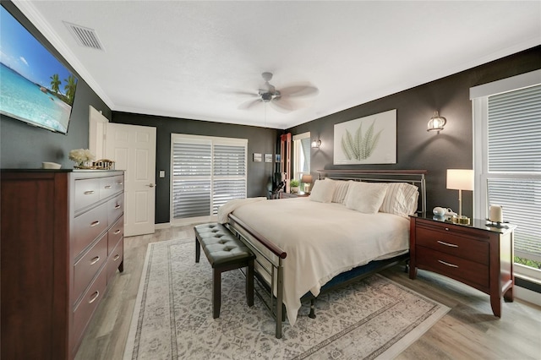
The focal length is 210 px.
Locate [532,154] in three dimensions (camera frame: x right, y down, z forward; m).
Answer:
(2.76, -0.27, 2.17)

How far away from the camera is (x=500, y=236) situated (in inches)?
73.9

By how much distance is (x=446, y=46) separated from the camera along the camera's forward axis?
219 centimetres

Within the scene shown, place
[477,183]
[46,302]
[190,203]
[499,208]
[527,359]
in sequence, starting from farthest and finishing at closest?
1. [190,203]
2. [477,183]
3. [499,208]
4. [527,359]
5. [46,302]

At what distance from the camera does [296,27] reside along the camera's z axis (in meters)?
1.90

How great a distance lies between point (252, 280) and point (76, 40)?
3030 millimetres

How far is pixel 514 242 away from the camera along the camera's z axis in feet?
7.61

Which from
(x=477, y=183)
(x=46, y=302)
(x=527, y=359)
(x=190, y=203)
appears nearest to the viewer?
(x=46, y=302)

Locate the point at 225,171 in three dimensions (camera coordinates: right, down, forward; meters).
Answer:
(-1.22, -0.24, 5.54)

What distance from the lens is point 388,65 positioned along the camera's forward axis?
102 inches

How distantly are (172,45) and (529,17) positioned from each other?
330cm

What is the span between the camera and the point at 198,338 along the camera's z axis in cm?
166

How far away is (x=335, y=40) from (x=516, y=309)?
322cm

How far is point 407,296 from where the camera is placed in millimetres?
2244

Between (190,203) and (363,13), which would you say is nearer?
(363,13)

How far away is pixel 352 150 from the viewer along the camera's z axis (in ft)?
13.2

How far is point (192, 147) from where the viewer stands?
5105 mm

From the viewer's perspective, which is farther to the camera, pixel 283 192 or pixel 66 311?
pixel 283 192

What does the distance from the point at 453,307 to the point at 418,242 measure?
0.68m

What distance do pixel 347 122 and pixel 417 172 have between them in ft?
5.46

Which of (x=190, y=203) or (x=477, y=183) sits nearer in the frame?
(x=477, y=183)

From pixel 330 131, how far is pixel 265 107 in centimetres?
153

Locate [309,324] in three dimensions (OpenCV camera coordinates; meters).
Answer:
(0.35, 1.28, 1.81)
